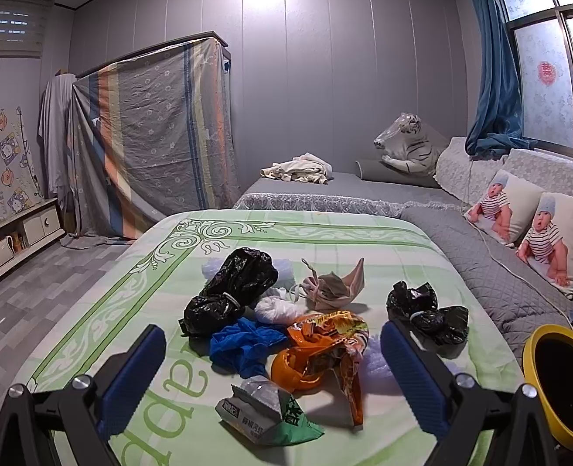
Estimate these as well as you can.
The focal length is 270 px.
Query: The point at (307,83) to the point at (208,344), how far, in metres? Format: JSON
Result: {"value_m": 2.34}
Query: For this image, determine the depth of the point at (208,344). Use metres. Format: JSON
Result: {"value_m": 0.30}
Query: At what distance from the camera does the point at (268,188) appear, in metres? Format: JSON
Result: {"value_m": 1.68}
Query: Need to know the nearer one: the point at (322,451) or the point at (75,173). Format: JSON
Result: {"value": "point at (322,451)"}
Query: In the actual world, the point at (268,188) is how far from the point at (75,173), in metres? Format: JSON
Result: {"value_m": 1.96}
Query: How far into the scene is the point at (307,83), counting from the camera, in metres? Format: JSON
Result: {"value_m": 2.11}
